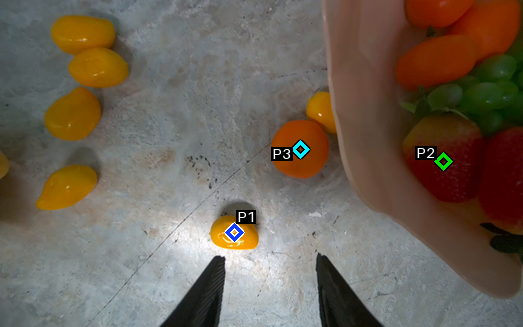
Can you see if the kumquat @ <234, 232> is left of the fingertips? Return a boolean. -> True
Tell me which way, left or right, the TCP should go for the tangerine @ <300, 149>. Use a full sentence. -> To line up with the tangerine @ <300, 149>, the gripper must shift right.
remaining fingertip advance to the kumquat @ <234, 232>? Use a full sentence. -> In the pointing direction, the distance still to close between the jaws and the kumquat @ <234, 232> is 0.042 m.
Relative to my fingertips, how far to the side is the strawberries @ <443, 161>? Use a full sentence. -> Relative to the jaws, the side-to-side position of the strawberries @ <443, 161> is 0.113 m to the right.
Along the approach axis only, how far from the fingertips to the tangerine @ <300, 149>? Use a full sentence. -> The along-axis distance from the fingertips to the tangerine @ <300, 149> works out to 0.058 m.
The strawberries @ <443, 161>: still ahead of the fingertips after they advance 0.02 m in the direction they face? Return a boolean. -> True
